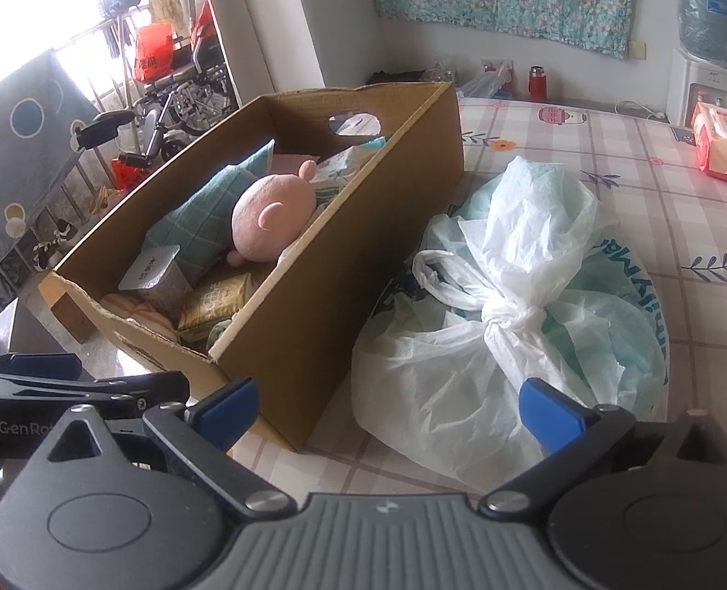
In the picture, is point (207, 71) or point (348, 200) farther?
point (207, 71)

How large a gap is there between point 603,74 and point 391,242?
1.823 meters

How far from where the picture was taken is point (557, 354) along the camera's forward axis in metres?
0.191

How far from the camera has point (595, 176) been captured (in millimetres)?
425

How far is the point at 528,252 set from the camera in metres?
0.215

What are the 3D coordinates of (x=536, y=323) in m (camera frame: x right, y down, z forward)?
(0.089, 0.015, 0.198)

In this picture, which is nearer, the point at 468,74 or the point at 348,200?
the point at 348,200

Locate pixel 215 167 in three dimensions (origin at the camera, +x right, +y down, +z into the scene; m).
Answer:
(-0.199, -0.169, 0.507)

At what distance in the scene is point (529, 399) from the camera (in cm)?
10.9

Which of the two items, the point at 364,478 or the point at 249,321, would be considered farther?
the point at 364,478

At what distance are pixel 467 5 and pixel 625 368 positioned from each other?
192.8 centimetres

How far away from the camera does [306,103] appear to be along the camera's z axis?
1.696 feet

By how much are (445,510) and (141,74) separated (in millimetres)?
2329

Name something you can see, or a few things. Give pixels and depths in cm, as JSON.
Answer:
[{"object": "teal checked pillow", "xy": [190, 221], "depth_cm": 41.5}, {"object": "pink plush toy", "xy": [271, 209], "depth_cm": 35.4}, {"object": "knotted white plastic bag", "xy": [513, 313], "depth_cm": 20.2}, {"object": "yogurt cup", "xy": [154, 275], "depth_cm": 38.5}, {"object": "cardboard box", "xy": [326, 302], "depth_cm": 28.1}]

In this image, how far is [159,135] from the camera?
1.567 m

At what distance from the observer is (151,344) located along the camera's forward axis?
0.802ft

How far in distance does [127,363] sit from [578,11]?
197.9cm

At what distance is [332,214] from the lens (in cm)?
27.1
